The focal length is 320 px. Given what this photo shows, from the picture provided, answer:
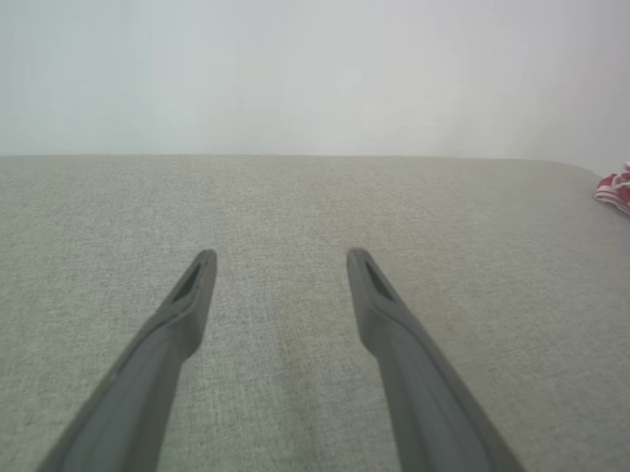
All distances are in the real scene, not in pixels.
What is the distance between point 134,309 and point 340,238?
0.470 feet

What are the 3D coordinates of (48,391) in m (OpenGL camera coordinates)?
(-0.110, -0.065, -0.114)

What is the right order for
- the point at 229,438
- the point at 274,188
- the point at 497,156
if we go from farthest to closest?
the point at 497,156 > the point at 274,188 > the point at 229,438

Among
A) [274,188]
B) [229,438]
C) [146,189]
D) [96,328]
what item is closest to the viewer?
[229,438]

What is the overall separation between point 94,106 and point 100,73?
47mm

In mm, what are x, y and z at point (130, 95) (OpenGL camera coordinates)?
(-268, 206, -439)

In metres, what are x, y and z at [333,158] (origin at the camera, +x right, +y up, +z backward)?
(0.021, 0.094, -0.400)

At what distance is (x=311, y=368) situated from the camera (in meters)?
0.149

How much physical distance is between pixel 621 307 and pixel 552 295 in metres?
0.057

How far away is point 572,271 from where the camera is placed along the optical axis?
0.260 m

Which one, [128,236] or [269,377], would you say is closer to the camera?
[269,377]

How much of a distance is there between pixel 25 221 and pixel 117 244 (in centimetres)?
7.5

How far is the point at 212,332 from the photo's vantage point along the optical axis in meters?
0.152

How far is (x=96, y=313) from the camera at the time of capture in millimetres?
146

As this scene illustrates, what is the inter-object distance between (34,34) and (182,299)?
50.9cm

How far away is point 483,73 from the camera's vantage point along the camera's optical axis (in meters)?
0.611

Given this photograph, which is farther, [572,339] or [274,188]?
[274,188]

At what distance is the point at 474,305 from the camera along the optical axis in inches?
8.07

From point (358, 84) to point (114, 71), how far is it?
0.373m

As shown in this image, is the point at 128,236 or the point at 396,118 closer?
the point at 128,236

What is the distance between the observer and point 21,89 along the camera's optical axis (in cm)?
38.6

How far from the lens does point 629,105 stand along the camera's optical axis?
773 millimetres

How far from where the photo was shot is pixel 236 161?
33.9 cm
